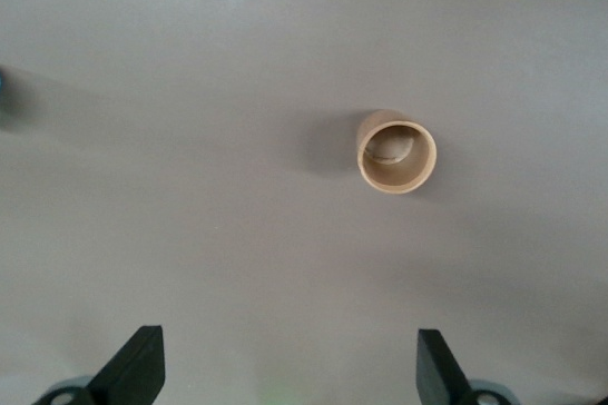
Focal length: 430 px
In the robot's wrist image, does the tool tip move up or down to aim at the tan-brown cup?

up

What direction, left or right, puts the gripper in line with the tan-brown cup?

right

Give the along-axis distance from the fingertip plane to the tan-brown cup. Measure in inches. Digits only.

16.1

